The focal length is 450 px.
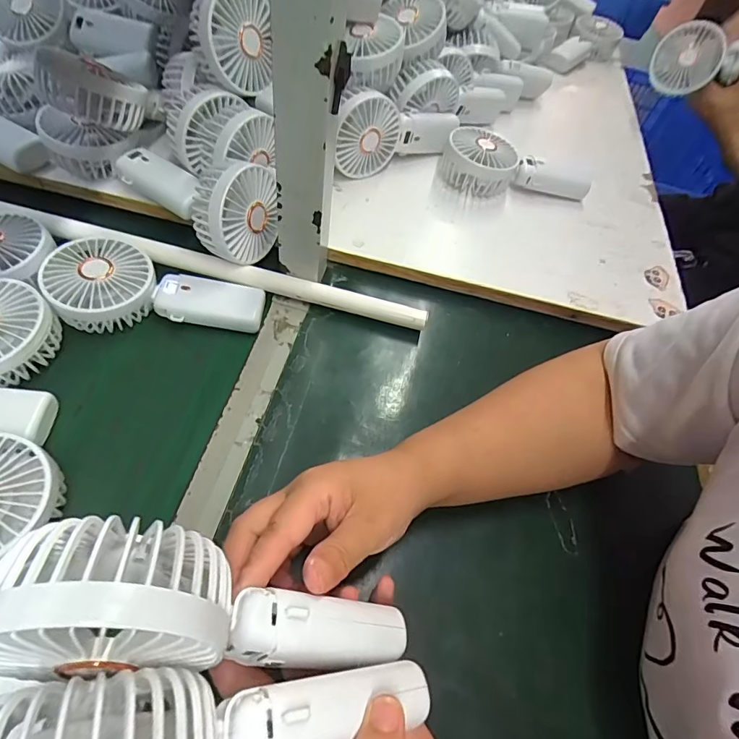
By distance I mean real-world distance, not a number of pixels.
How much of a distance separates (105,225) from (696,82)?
801 mm

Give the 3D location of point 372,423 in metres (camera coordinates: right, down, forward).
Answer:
(0.002, 0.046, 0.382)

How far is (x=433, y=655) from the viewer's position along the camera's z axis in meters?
0.293

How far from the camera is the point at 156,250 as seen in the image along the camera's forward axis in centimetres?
42.5

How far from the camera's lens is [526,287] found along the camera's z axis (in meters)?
0.462

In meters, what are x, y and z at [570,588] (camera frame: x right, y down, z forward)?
(0.150, 0.164, 0.337)

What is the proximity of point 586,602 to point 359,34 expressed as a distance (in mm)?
557

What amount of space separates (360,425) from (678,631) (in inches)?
9.45

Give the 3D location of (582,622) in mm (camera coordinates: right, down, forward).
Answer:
(154, 183, 326)

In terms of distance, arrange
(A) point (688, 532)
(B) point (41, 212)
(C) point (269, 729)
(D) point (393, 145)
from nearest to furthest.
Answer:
(C) point (269, 729)
(A) point (688, 532)
(B) point (41, 212)
(D) point (393, 145)

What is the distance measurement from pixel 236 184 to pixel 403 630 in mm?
350

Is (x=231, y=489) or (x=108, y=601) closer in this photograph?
(x=108, y=601)

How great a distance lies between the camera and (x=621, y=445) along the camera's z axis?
333 mm

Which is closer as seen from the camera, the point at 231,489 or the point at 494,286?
the point at 231,489

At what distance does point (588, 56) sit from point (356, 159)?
59.5cm

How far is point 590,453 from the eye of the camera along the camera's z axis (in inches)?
13.26

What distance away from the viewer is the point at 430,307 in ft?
1.530

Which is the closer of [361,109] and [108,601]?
[108,601]

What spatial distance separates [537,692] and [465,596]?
0.072 meters

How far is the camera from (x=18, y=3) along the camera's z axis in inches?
19.21

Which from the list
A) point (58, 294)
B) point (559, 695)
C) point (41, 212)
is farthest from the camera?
point (41, 212)

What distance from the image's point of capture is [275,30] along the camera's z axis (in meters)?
0.266

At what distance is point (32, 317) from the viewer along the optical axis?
1.156 feet
